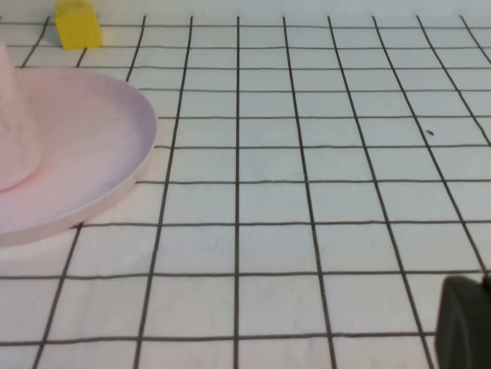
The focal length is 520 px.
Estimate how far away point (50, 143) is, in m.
0.418
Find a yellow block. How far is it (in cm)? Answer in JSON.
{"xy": [75, 23], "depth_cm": 51.3}
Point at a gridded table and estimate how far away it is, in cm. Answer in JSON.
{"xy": [342, 173], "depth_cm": 40.7}
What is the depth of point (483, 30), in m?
0.609
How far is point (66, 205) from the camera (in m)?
0.366
